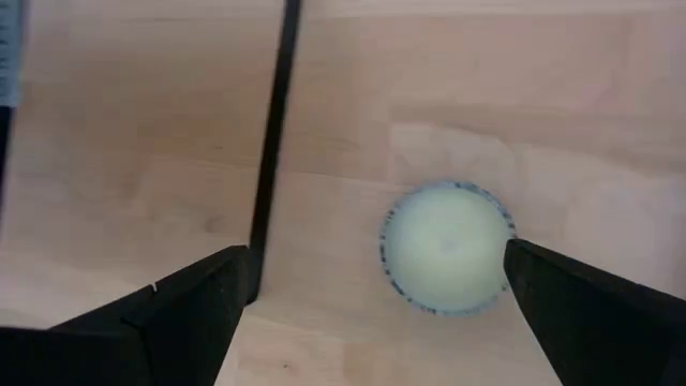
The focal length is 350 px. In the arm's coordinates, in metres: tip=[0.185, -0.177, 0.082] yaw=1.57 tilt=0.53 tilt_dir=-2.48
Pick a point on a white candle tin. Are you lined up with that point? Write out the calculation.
White candle tin: pixel (447, 247)
Spot straight below the gripper: (407, 241)
Error right in the image ≈ 0.017 m
Error up in the image ≈ -0.003 m
Image right, in the arm's axes = (cos(yaw), sin(yaw)) = (cos(1.57), sin(1.57)) = (0.001, 1.000)
Image up, in the arm's axes = (-sin(yaw), cos(yaw)) = (-1.000, 0.001)
Move = error right · image right + error up · image up = 0.017 · (0.001, 1.000) + (-0.003) · (-1.000, 0.001) = (0.003, 0.017) m
Target = tip + move = (0.185, -0.177) + (0.003, 0.017) = (0.188, -0.160) m
Length of the move = √(0.003² + 0.017²) = 0.017 m
Lined up (within 0.02 m)? 0.017 < 0.02, so yes
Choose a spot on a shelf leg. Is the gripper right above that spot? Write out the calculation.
Shelf leg: pixel (272, 139)
Spot straight below the gripper: (407, 241)
Error right in the image ≈ -0.091 m
Error up in the image ≈ 0.060 m
Image right, in the arm's axes = (cos(yaw), sin(yaw)) = (cos(1.57), sin(1.57)) = (0.001, 1.000)
Image up, in the arm's axes = (-sin(yaw), cos(yaw)) = (-1.000, 0.001)
Move = error right · image right + error up · image up = -0.091 · (0.001, 1.000) + 0.060 · (-1.000, 0.001) = (-0.060, -0.091) m
Target = tip + move = (0.185, -0.177) + (-0.060, -0.091) = (0.125, -0.268) m
Length of the move = √((-0.060)² + (-0.091)²) = 0.109 m
Lined up (within 0.02 m)? 0.109 ≥ 0.02, so no
